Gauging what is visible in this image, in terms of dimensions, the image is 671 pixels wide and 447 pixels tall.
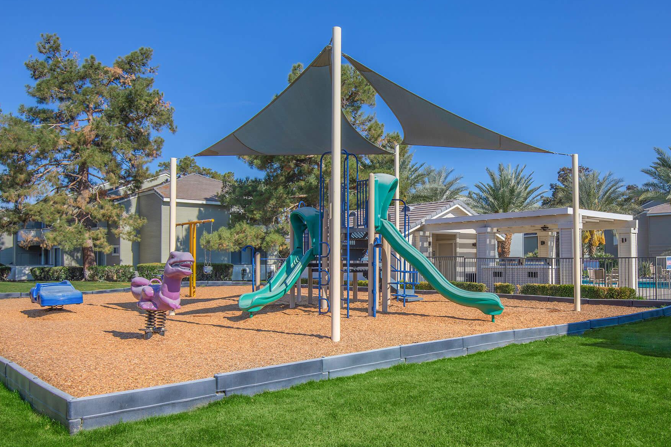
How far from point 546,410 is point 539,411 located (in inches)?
3.4

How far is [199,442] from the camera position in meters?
4.29

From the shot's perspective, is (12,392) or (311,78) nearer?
(12,392)

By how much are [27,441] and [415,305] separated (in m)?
11.2

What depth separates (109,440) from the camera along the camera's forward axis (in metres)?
4.43

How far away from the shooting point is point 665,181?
92.8ft

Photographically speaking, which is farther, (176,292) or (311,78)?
(311,78)

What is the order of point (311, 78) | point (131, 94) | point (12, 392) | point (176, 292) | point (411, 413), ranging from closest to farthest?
point (411, 413)
point (12, 392)
point (176, 292)
point (311, 78)
point (131, 94)

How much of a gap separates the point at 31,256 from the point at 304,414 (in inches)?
1733

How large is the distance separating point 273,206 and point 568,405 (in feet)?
76.9

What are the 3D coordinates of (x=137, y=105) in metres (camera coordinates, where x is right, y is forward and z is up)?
(-11.07, 30.40, 6.58)

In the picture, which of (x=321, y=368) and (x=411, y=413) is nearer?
(x=411, y=413)

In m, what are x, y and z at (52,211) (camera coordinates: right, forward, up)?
(-14.46, 27.88, 0.61)

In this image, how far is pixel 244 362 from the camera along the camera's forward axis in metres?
6.97

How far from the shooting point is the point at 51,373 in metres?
6.47

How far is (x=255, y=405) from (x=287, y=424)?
2.34ft

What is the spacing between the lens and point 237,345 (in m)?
8.38

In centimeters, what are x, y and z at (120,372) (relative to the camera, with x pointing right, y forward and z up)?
(-263, 652, -184)

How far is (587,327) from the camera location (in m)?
9.96

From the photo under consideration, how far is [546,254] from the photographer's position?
28.3 m

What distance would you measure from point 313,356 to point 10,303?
13017 millimetres

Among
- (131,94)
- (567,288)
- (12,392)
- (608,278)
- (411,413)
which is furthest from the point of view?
(131,94)

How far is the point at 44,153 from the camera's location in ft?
94.1
